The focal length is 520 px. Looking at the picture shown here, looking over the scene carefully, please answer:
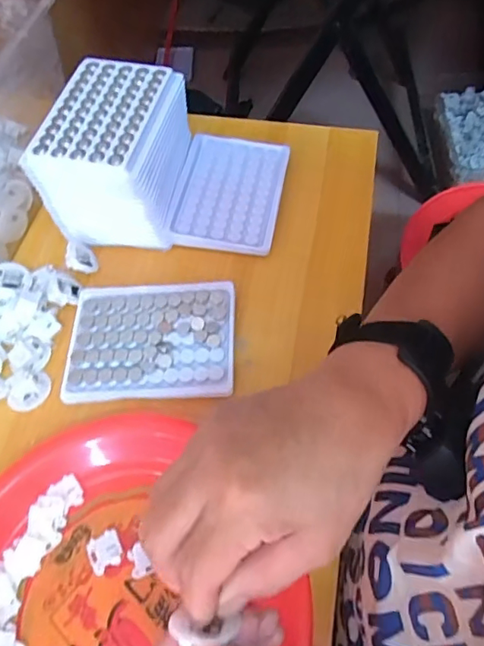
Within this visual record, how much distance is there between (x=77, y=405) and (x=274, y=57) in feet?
4.126

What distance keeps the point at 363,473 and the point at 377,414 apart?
0.029 m

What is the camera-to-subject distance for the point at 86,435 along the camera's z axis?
0.389 m

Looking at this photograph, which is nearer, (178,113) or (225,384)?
(225,384)

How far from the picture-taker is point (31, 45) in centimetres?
45.4

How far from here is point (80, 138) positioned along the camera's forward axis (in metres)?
0.402

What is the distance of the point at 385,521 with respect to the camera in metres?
0.299

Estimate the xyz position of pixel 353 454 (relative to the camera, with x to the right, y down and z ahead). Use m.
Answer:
(0.052, 0.058, 0.241)

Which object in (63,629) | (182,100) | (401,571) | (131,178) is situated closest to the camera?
(401,571)

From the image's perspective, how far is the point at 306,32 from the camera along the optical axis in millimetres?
1305

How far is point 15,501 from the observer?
1.248 ft

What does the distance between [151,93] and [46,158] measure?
0.102 metres

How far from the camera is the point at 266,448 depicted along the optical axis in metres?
0.235

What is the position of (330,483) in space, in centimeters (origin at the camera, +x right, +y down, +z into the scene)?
(4.0, 6.9, 23.3)

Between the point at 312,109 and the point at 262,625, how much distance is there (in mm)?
1227

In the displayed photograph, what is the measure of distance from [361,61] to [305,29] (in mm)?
647

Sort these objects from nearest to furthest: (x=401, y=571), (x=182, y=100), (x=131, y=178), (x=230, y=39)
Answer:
(x=401, y=571) < (x=131, y=178) < (x=182, y=100) < (x=230, y=39)

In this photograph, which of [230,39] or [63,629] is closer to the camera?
[63,629]

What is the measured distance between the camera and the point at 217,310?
431mm

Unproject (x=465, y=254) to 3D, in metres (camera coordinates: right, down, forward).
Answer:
(0.154, -0.049, 0.340)

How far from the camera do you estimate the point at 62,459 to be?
0.388 m

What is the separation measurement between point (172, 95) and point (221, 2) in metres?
1.048

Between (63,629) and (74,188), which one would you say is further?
(74,188)
